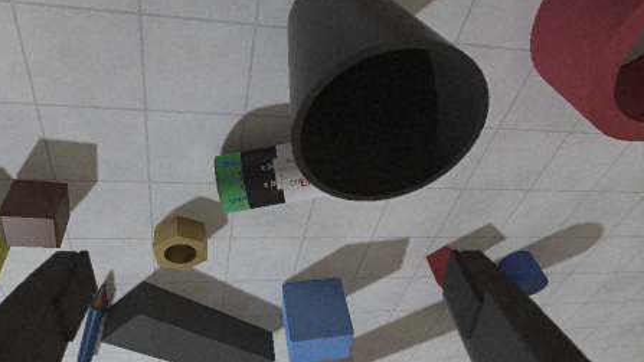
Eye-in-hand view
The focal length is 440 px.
[request] fingertips—the cube at <35, 214> distance?
[reply] 6.9 inches
[request] Determine whether the nut at <180, 234> is within 4.7 inches of the end-effector fingertips. Write 1 for yes and 0 for no.
[reply] 0
[request] does the tool need to go right to center on the cup at <378, 100>
Write 1 for yes and 0 for no.
[reply] 1
[request] How far to the left or right of where the gripper is pointing is the surface at <101, 32>?
[reply] 3.0 inches left
[request] Would you say the battery at <261, 179> is less than 7 inches from the gripper's fingertips? Write 1 for yes and 0 for no.
[reply] 1
[request] How far is it from the fingertips to the surface at <440, 219>?
[reply] 9.5 inches
